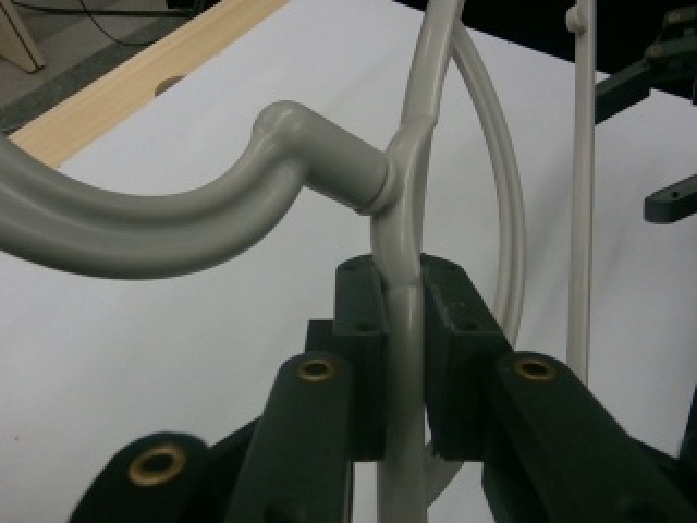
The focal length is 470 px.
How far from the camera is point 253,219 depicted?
3.08 inches

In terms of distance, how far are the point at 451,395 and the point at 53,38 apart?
6.122 feet

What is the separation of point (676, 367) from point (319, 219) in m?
0.270

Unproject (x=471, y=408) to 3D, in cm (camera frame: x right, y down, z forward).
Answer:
(2.1, 2.5, 8.0)

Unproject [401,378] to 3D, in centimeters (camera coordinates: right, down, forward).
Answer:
(1.1, 2.3, 9.3)

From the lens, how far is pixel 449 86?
0.462 metres

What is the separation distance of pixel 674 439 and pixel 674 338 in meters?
0.072

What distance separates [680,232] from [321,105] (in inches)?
12.85

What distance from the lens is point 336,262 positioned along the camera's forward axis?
34.8 centimetres

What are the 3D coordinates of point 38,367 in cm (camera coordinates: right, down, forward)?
(-19.6, 6.7, 29.8)

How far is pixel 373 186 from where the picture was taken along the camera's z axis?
96 millimetres

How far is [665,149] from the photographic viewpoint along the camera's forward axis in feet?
1.403

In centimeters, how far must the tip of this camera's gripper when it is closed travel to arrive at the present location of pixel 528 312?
24.7

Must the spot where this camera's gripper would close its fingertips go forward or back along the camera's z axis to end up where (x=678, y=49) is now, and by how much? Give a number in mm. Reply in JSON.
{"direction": "forward", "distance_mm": 122}

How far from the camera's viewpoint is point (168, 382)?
294 millimetres

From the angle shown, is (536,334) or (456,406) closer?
(456,406)

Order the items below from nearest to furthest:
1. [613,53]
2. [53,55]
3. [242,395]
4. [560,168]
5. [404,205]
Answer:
[404,205]
[242,395]
[560,168]
[613,53]
[53,55]

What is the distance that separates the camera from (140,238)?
6.9 cm

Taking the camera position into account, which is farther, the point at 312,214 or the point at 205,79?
the point at 205,79

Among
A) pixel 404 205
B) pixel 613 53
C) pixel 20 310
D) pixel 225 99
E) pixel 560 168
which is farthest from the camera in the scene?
pixel 613 53

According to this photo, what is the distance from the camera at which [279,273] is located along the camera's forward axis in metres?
0.341

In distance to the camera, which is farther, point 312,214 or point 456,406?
point 312,214

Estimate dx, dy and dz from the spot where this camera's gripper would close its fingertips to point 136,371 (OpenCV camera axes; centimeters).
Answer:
(-14.6, 6.3, 18.6)

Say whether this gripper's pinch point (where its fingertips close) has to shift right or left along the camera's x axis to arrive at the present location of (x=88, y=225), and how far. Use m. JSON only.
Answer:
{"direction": "left", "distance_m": 0.048}

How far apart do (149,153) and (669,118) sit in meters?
0.488

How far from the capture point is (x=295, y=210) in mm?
374
